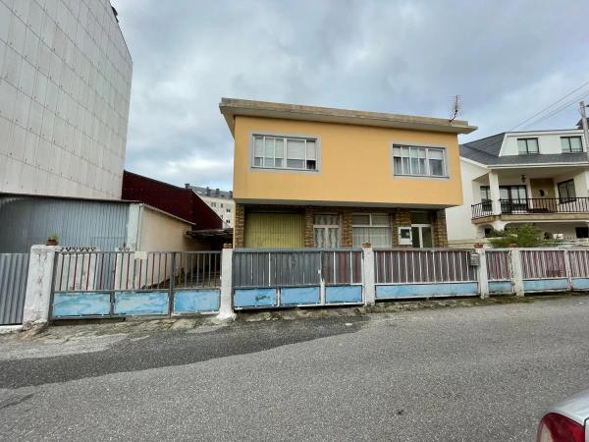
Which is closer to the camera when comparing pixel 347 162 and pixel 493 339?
pixel 493 339

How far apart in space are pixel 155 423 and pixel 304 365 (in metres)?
2.04

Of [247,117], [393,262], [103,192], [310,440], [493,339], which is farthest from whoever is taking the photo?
[103,192]

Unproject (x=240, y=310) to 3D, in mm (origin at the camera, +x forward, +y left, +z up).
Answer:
(7094, 1441, -2375)

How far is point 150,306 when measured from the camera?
259 inches

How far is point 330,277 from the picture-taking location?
756 cm

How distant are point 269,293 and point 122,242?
5325 millimetres

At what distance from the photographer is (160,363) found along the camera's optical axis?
165 inches

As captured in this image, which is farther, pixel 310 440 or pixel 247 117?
pixel 247 117

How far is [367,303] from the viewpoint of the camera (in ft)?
25.1

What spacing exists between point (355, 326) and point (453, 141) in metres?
10.1

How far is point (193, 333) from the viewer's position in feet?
18.7

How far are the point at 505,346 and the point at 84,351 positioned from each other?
7377 mm

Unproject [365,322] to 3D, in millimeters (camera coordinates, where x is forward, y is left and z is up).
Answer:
(6297, -1670, -2385)

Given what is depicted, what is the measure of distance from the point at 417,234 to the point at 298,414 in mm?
11330

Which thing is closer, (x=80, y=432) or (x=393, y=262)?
(x=80, y=432)

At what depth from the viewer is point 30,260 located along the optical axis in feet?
20.0

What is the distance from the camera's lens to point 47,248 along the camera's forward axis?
624 cm

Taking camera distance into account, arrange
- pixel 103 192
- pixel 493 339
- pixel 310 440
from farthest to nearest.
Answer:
pixel 103 192 → pixel 493 339 → pixel 310 440

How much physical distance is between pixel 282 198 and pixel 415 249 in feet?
16.3

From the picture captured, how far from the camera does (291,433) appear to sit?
2.52m

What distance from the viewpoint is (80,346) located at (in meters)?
5.07

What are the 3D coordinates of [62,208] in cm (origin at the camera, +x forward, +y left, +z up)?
(853, 738, 39)
